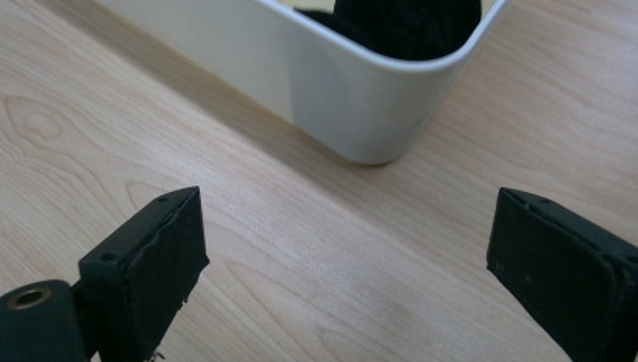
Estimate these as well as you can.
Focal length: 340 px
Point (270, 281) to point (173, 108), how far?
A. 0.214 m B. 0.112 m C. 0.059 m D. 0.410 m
B.
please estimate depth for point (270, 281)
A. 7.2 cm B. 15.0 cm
B.
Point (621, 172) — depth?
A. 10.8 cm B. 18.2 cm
B.
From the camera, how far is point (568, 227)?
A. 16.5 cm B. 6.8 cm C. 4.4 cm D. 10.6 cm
B.
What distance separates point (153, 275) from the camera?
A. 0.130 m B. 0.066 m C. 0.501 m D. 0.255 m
B.
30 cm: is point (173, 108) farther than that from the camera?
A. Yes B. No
B.
